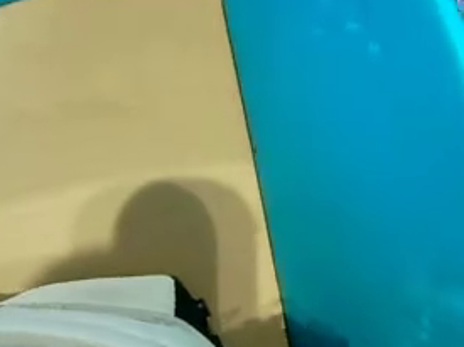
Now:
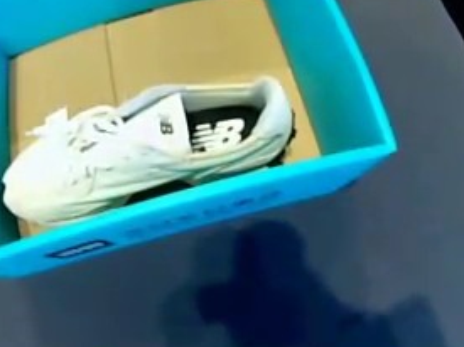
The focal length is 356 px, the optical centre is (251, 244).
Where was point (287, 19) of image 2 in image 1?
[270, 53]
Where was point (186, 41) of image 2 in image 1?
[37, 84]
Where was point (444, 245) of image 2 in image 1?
out of view
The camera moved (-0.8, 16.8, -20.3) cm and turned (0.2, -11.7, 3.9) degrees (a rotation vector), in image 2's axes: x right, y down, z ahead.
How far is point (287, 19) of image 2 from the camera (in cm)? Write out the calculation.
Same point in image 1: (270, 53)
Lens distortion: too large to triangulate
Depth ~ 34.7 cm
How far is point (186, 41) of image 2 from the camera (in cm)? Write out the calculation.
Same point in image 1: (37, 84)
Lens distortion: too large to triangulate
Depth ~ 37.6 cm
